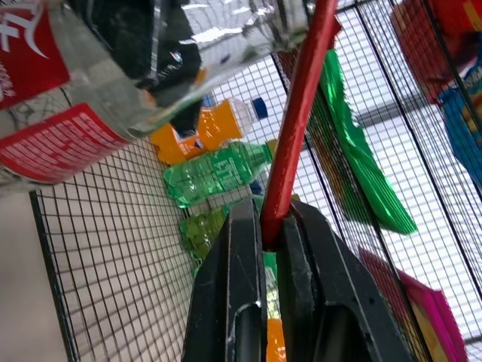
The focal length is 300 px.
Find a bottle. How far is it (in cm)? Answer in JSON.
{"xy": [224, 122], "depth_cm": 40.6}
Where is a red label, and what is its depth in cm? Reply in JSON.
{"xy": [56, 147], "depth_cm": 9.4}
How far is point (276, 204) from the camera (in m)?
0.08
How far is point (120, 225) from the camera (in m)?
0.27
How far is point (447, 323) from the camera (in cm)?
20.2
